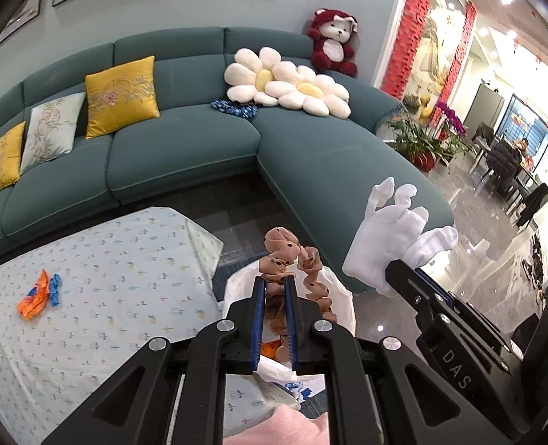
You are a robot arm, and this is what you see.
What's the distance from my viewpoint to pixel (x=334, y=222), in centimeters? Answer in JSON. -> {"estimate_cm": 66.7}
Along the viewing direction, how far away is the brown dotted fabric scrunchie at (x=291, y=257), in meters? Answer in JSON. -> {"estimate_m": 0.131}
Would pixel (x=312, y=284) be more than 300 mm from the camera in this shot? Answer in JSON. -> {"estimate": false}
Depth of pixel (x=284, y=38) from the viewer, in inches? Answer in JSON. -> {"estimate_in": 47.1}
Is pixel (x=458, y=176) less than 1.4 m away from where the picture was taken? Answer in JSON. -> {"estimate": false}
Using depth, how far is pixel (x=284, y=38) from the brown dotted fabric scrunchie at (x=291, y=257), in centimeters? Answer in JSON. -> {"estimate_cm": 170.7}
